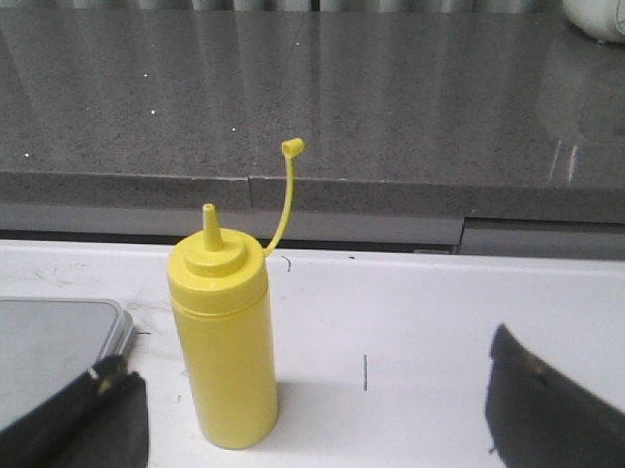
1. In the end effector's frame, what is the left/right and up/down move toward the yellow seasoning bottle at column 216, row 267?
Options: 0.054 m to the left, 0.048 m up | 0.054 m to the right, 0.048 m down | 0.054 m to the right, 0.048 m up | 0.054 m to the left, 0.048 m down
0.054 m to the left, 0.048 m down
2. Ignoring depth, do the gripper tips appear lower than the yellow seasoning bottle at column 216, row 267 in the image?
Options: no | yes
yes
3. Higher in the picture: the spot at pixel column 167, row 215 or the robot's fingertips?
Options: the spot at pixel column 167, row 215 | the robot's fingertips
the spot at pixel column 167, row 215
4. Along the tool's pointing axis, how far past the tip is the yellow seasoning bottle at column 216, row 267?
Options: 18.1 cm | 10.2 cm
18.1 cm
